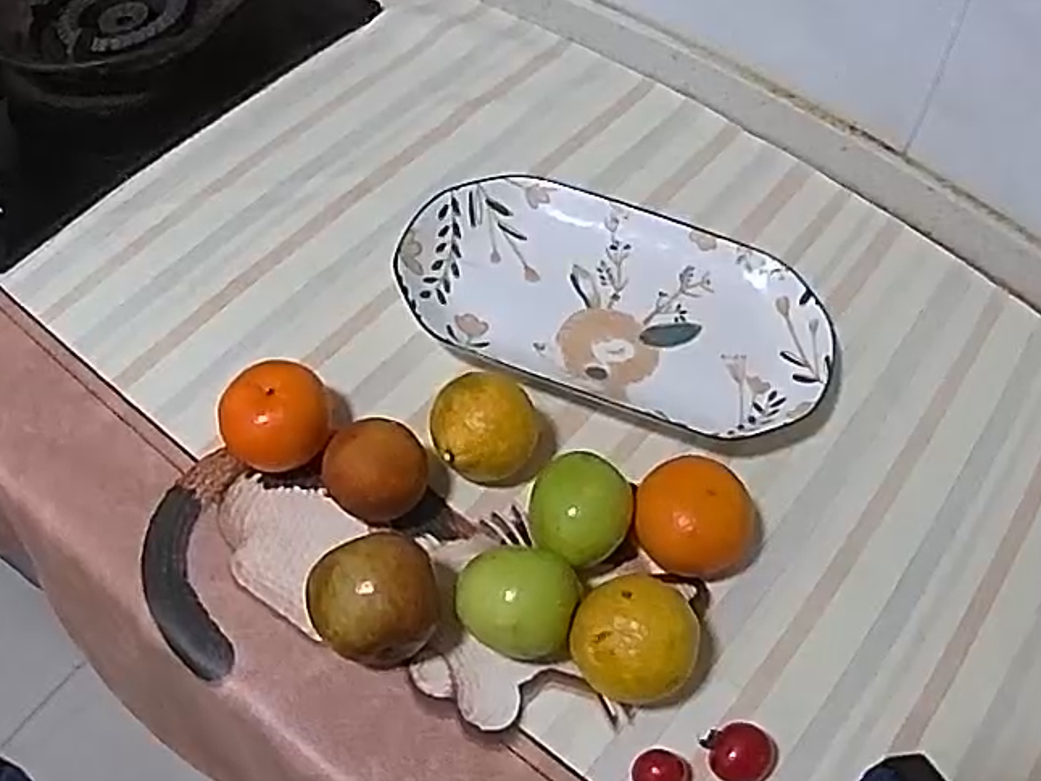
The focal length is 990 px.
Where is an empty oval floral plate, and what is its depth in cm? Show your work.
Location: (614, 327)
Endpoints: (400, 233), (837, 381)
Apparent size = √((837 − 400)² + (381 − 233)²) = 461 px
Real size ≈ 28.8 cm
Distance from the camera = focal length × real size ÷ apparent size = 990 × 28.8 ÷ 461 = 61.8 cm
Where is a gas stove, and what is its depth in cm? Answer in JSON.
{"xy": [63, 55], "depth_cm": 73.6}
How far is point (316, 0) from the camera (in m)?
0.800
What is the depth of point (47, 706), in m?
1.282
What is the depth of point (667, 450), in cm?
56.9
